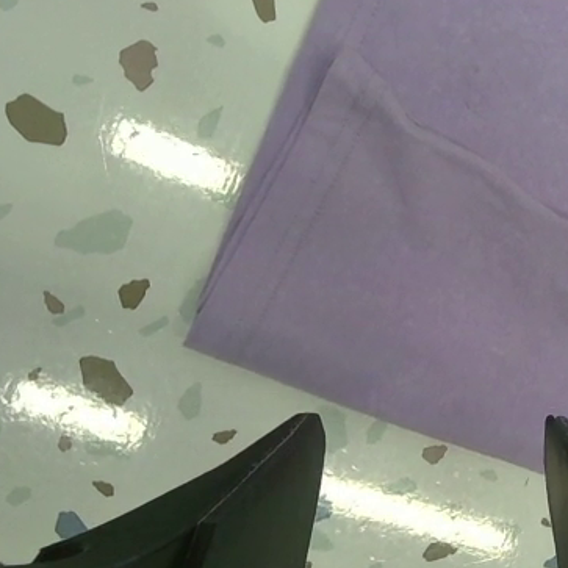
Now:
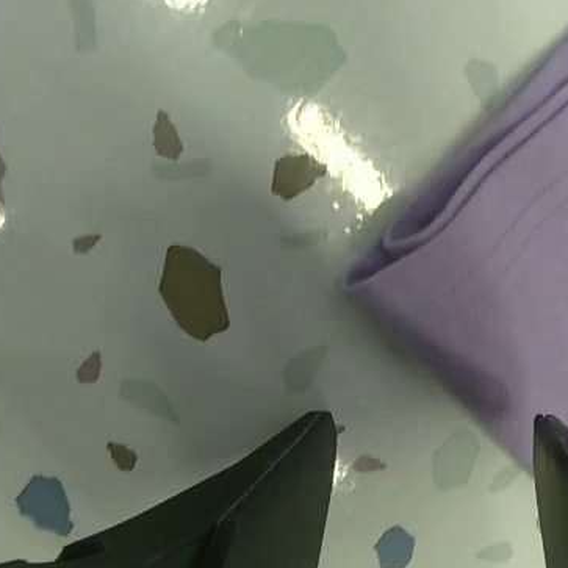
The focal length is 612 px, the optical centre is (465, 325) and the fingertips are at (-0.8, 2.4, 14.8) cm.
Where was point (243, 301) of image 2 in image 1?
[135, 374]
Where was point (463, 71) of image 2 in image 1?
[203, 195]
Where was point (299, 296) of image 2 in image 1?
[167, 360]
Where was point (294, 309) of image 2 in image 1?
[167, 368]
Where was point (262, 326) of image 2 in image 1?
[152, 384]
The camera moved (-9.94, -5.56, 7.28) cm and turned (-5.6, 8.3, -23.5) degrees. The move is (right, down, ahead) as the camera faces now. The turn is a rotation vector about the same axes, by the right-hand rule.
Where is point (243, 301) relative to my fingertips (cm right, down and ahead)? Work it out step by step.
Match in image 1: (135, 374)
Lens distortion: small
With the camera's turn undone = (135, 374) rotated by (5.6, -8.3, 23.5) degrees = (31, 148)
Shift in x = 31 - 243 = -212 px
Pixels from centre = 31 - 465 = -434 px
Depth = (focal length * move right - pixels from centre * move ahead) / shift = (612 * (-9.94) - (-434) * 7.28) / (-212) = (-6083.28 - (-3159.52)) / (-212) = -2923.76 / (-212) = 13.8 cm
Right of the camera = (x - centre x) * depth / focal length = (243 - 465) * 13.8 / 612 = -5.0 cm
Down from the camera = (y - centre y) * depth / focal length = (301 - 325) * 13.8 / 612 = -0.5 cm
Offset = (right, down, depth) - fingertips = (-5.0, -0.5, 13.8) - (-0.8, 2.4, 14.8) = (-4.2, -2.9, -1.0) cm
Is that point where the fingertips would close? no
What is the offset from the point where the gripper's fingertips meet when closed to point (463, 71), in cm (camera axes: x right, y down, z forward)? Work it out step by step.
Match in image 1: (203, 195)
Lens distortion: small
With the camera's turn undone = (203, 195) rotated by (5.6, -8.3, 23.5) degrees = (178, -3)
Shift in x = 178 - 463 = -285 px
Pixels from centre = 178 - 465 = -287 px
Depth = (focal length * move right - pixels from centre * move ahead) / shift = (612 * (-9.94) - (-287) * 7.28) / (-285) = (-6083.28 - (-2089.36)) / (-285) = -3993.92 / (-285) = 14.0 cm
Right of the camera = (x - centre x) * depth / focal length = (463 - 465) * 14.0 / 612 = 0.0 cm
Down from the camera = (y - centre y) * depth / focal length = (71 - 325) * 14.0 / 612 = -5.8 cm
Offset = (right, down, depth) - fingertips = (0.0, -5.8, 14.0) - (-0.8, 2.4, 14.8) = (0.8, -8.2, -0.8) cm
Is that point where the fingertips would close? no
